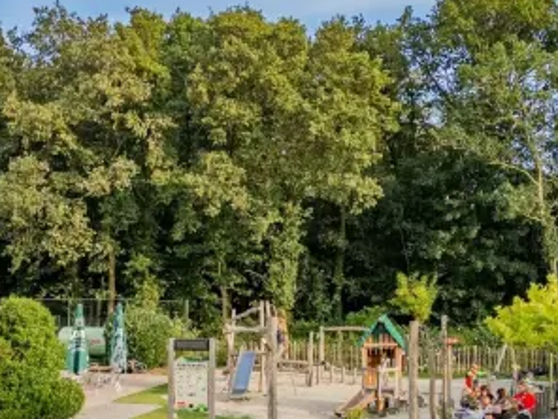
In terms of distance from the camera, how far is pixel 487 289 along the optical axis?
3495 centimetres

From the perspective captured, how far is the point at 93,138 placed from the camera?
3309 centimetres

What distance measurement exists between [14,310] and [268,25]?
18.3m

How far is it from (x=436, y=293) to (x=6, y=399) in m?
21.1

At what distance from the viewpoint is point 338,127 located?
32.2m

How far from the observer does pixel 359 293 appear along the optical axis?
3765 centimetres

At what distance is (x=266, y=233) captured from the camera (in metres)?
34.5

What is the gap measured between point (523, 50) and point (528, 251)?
893cm

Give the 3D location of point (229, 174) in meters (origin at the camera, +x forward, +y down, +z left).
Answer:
(30.85, -1.33, 1.91)

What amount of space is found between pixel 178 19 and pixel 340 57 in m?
9.44

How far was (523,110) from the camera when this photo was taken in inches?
1271

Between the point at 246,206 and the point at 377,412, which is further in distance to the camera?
the point at 246,206

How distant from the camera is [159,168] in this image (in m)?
31.9

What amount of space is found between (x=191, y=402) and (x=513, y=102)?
2130cm

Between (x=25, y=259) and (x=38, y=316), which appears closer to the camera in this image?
(x=38, y=316)

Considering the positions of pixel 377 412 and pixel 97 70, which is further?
pixel 97 70

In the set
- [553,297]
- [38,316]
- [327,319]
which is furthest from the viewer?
[327,319]

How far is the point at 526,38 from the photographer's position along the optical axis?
116 feet

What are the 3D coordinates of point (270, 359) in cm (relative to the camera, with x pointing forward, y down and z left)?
(1567, 293, 17)

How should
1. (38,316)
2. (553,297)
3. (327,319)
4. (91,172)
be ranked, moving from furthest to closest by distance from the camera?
(327,319) > (91,172) > (38,316) > (553,297)

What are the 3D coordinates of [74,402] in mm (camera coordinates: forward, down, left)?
(19841, 4795, 5073)

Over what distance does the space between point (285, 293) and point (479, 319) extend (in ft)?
27.2

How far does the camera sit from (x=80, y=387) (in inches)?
814
